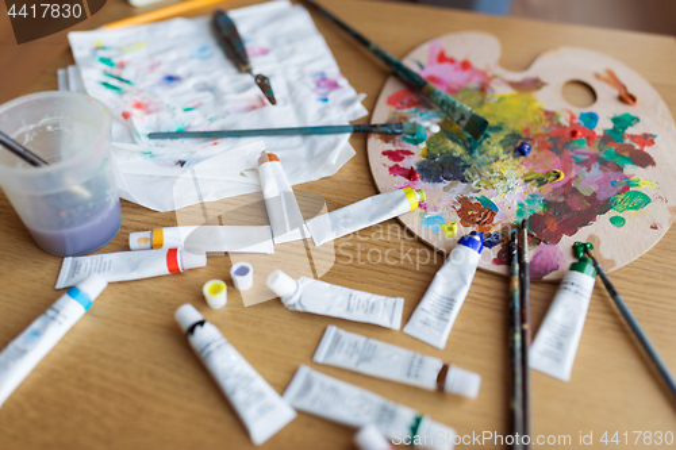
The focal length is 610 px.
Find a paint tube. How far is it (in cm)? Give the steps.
Location: (394, 364)
Opposite edges: (319, 342), (479, 387)
Size in the image = √((479 − 319)² + (387 − 342)²) = 166 px
Physical size ≈ 9.1 cm
Depth = focal length × physical size ÷ size in the image = 610 × 9.1 ÷ 166 = 33.4 cm
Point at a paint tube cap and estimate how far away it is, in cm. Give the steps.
Location: (434, 431)
Opposite edges: (417, 430), (454, 441)
Size in the image = √((454 − 417)² + (441 − 430)²) = 39 px
Physical size ≈ 2.0 cm
Depth = focal length × physical size ÷ size in the image = 610 × 2.0 ÷ 39 = 31.3 cm
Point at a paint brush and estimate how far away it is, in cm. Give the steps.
Location: (296, 130)
Opposite edges: (148, 135), (423, 127)
Size in the image = √((423 − 148)² + (135 − 127)²) = 275 px
Physical size ≈ 20.4 cm
Depth = focal length × physical size ÷ size in the image = 610 × 20.4 ÷ 275 = 45.3 cm
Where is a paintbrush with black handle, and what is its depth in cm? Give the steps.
Location: (525, 319)
Opposite edges: (525, 219), (527, 446)
Size in the image = √((527 − 525)² + (446 − 219)²) = 227 px
Physical size ≈ 13.2 cm
Depth = focal length × physical size ÷ size in the image = 610 × 13.2 ÷ 227 = 35.5 cm
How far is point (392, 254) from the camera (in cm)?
39.0
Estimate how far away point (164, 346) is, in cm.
34.3
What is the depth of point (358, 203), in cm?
41.3
